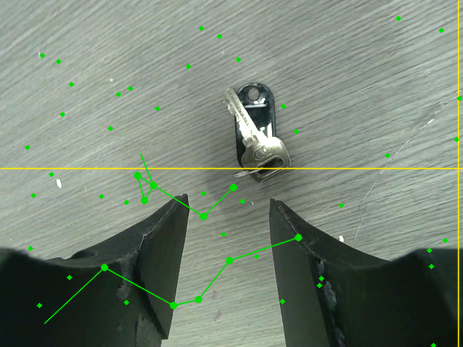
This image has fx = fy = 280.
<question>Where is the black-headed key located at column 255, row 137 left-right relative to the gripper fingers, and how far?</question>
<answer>right: 0.015m</answer>
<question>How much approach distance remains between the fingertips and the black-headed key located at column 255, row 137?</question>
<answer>0.029m</answer>
